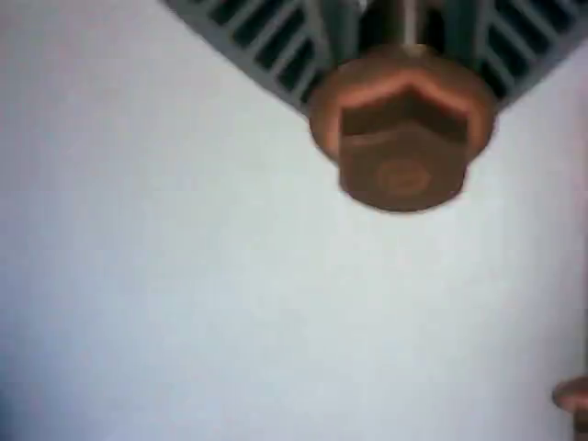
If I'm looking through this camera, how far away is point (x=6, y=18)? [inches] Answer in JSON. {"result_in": 6.6}
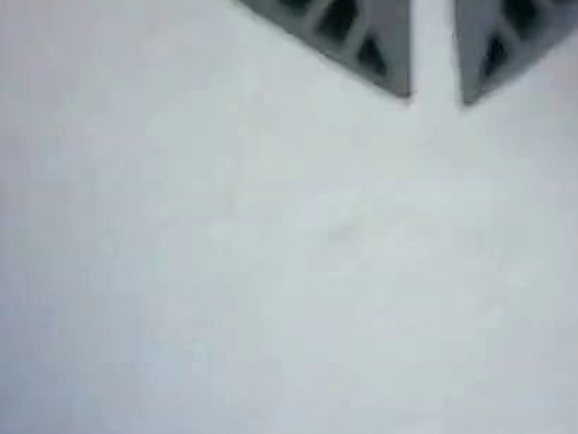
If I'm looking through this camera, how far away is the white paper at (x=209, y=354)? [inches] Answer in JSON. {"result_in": 6.8}
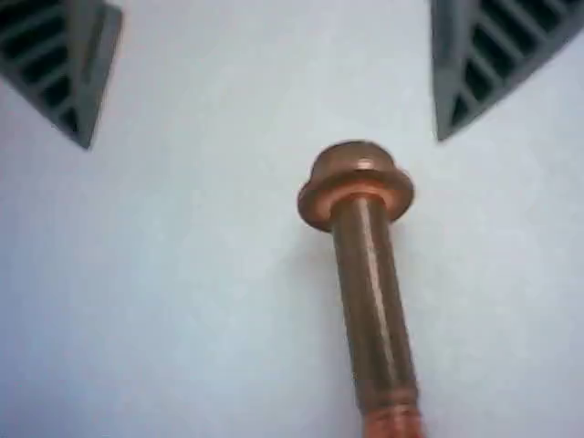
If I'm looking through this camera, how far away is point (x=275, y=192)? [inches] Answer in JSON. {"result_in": 7.2}
